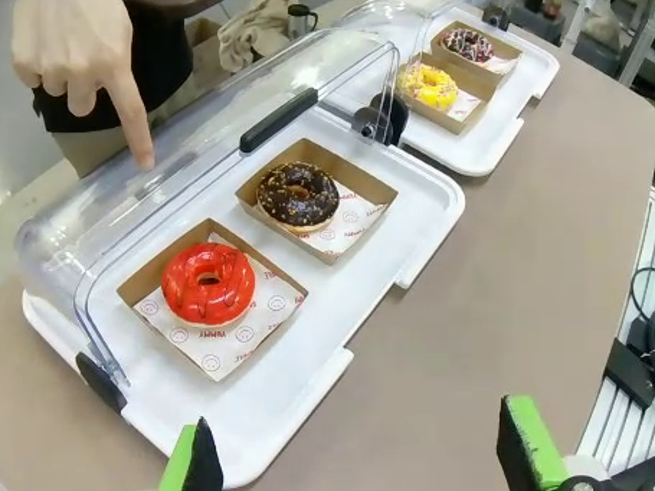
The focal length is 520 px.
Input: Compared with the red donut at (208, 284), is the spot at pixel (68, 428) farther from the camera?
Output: No
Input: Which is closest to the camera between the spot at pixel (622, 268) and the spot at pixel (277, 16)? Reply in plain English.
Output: From the camera's viewpoint, the closer of the spot at pixel (622, 268) and the spot at pixel (277, 16) is the spot at pixel (622, 268).
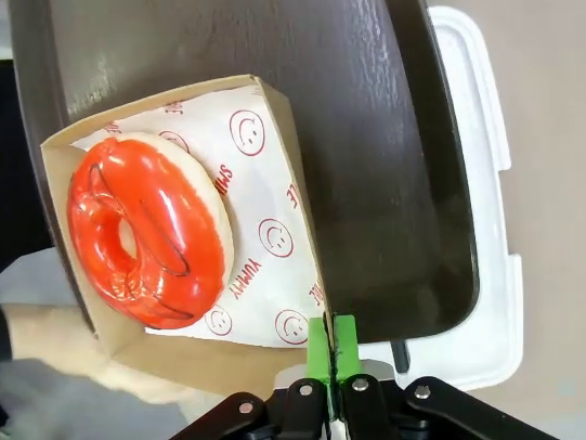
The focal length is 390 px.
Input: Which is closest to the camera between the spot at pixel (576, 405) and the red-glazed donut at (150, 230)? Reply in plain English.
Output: From the camera's viewpoint, the closer of the spot at pixel (576, 405) and the red-glazed donut at (150, 230) is the red-glazed donut at (150, 230).
